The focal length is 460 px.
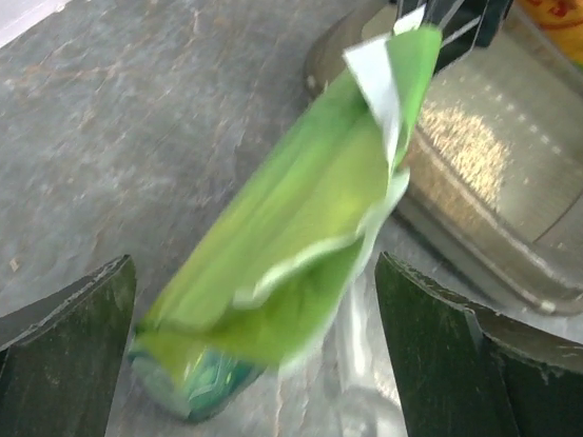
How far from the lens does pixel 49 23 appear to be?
1.522ft

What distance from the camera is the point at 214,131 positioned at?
46.0cm

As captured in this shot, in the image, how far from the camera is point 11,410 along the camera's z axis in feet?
0.23

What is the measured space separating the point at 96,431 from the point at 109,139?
0.36m

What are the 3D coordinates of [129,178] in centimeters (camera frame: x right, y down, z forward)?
(-15.3, -3.8, 41.8)

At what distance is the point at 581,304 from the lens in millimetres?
395

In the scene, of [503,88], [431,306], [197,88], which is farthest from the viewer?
[503,88]

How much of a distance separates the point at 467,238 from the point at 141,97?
339 millimetres

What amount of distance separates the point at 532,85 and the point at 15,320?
58.2 cm

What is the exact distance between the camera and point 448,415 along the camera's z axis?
0.316 feet

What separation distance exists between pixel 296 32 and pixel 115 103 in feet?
0.76

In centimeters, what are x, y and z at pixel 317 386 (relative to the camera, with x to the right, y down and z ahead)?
(2.1, 14.2, 38.7)

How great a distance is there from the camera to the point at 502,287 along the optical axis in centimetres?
40.3

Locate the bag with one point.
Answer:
(303, 209)

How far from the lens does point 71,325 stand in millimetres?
95

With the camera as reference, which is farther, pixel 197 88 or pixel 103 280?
pixel 197 88

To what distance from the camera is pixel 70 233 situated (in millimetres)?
385

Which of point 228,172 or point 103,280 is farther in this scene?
point 228,172
